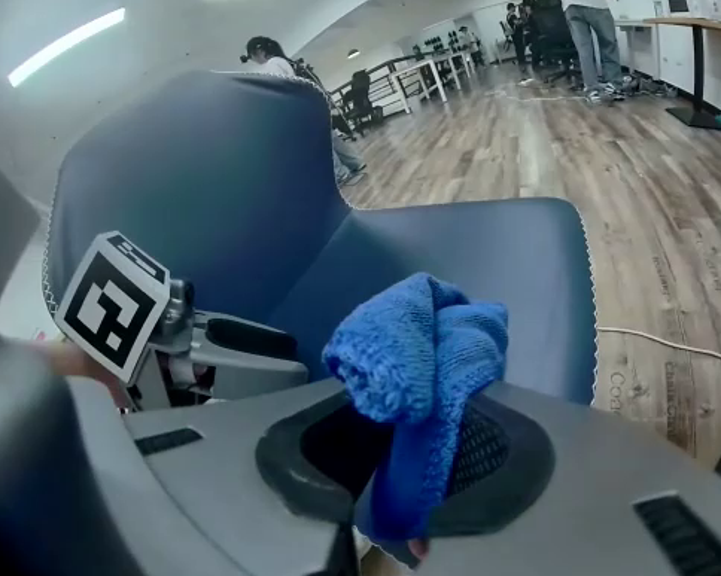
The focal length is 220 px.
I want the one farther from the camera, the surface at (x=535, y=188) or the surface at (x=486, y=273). The surface at (x=535, y=188)
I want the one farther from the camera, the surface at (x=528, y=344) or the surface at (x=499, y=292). The surface at (x=499, y=292)
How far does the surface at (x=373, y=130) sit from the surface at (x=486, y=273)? 399.9 cm
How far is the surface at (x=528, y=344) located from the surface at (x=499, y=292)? 5.5 cm
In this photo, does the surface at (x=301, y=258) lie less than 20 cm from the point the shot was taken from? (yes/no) No
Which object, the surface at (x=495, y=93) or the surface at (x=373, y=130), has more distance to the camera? The surface at (x=373, y=130)
